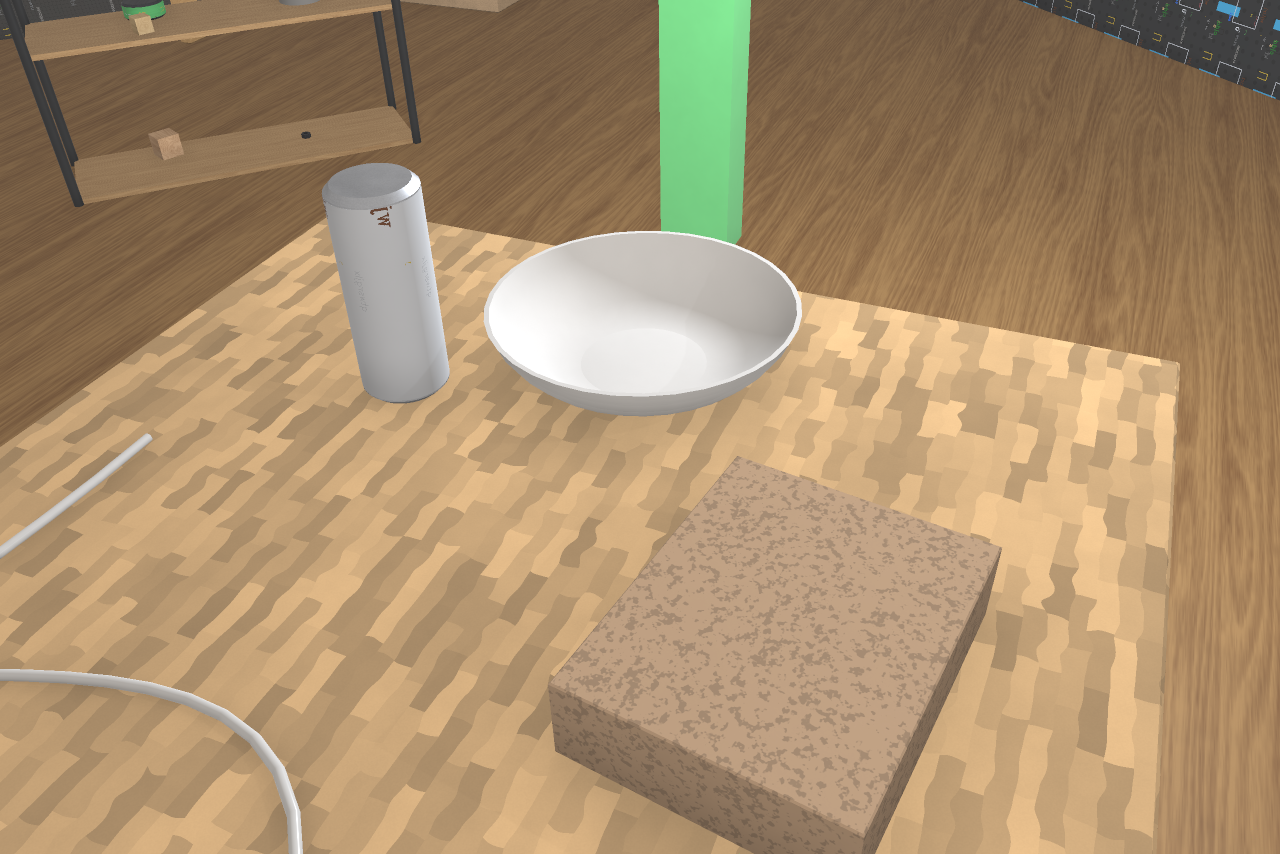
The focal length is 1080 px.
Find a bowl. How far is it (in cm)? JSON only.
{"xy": [642, 321], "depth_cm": 70.8}
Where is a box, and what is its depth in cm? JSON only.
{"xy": [778, 663], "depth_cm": 42.7}
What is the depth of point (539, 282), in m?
0.70
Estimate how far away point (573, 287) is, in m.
0.71
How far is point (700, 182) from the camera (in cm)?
201.2
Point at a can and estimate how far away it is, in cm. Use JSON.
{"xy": [388, 280], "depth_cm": 59.4}
